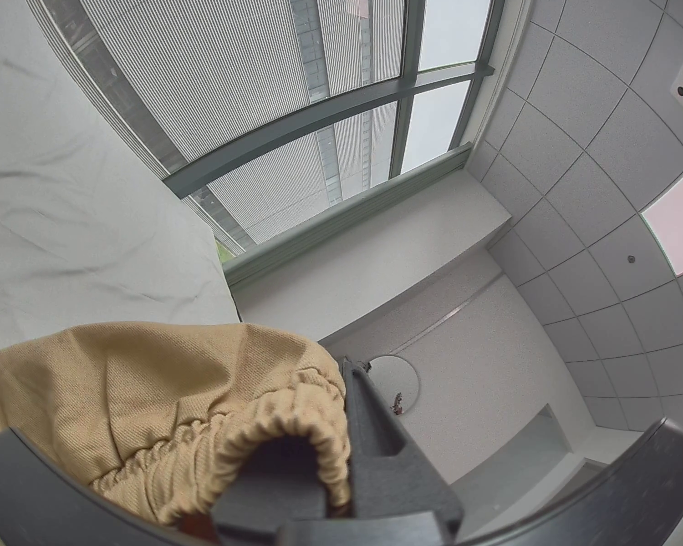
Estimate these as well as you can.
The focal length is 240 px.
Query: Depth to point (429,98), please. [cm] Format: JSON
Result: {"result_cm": 149.4}
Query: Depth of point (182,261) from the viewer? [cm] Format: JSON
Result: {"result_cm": 85.9}
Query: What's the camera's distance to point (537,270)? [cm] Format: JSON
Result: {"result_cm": 214.5}
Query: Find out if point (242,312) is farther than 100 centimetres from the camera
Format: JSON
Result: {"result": true}
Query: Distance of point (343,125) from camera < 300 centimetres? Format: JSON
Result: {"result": true}
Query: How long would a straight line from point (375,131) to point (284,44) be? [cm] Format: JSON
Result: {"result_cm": 92.5}
